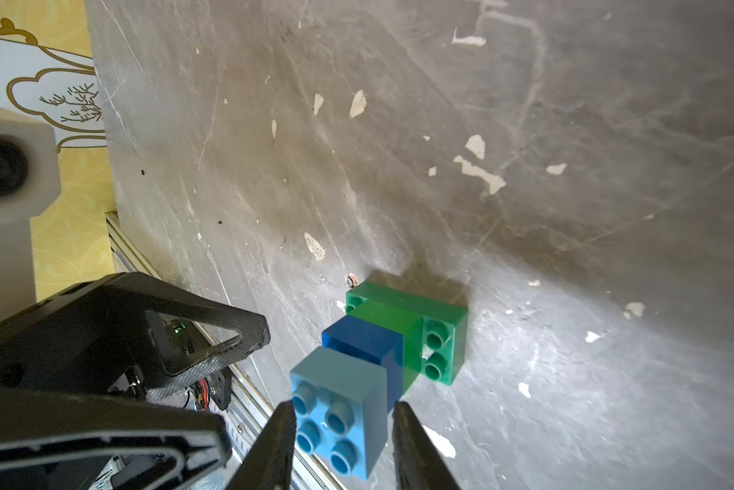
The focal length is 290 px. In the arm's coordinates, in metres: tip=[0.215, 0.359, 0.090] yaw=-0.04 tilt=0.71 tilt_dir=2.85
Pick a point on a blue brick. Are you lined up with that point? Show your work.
Blue brick: at (330, 390)
Going straight down, the gripper lands at: (339, 418)
Gap right in the picture ≈ -0.003 m
Gap up in the picture ≈ 0.010 m
Picture right, in the arm's axes = (cos(yaw), sin(yaw)) = (cos(-0.04), sin(-0.04)) = (0.999, -0.040)
Picture up, in the arm's axes = (-sin(yaw), cos(yaw)) = (0.040, 0.999)
Move = gap right * picture right + gap up * picture up = -0.003 * (0.999, -0.040) + 0.010 * (0.040, 0.999) = (-0.003, 0.010) m
New position = tip + move = (0.215, 0.359) + (-0.003, 0.010) = (0.212, 0.369) m
Distance to move = sqrt((-0.003)^2 + 0.010^2) = 0.010 m
Lined up (within 0.02 m)? 0.010 < 0.02, so yes
